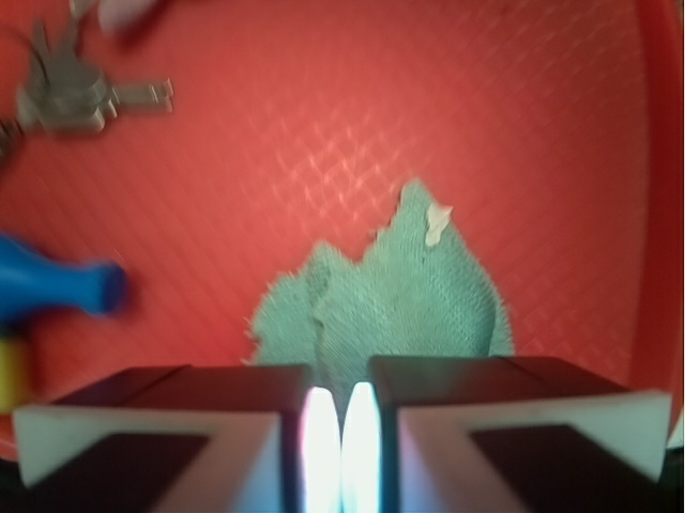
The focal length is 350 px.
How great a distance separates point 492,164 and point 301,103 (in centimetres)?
7.9

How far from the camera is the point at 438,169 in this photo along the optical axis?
13.5 centimetres

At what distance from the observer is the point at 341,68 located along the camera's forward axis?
13.4cm

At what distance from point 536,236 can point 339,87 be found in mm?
97

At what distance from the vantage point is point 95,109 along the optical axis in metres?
0.126

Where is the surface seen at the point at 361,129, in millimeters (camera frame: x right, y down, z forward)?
(14, -50, 134)

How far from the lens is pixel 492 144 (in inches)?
5.40

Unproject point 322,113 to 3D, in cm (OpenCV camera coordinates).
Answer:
(-0.1, -5.6, 13.3)

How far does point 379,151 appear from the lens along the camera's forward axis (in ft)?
0.440

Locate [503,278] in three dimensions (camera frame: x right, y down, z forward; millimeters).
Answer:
(69, 7, 136)

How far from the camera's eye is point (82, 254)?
0.127 meters

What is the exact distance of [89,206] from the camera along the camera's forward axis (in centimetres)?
12.7

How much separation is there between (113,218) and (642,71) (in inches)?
9.28

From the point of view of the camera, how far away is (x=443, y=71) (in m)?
0.136

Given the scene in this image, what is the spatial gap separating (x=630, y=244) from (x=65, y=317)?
0.231 metres

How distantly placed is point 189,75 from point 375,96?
71 millimetres

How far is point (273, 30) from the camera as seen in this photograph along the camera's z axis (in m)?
0.132

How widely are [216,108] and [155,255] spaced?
60mm
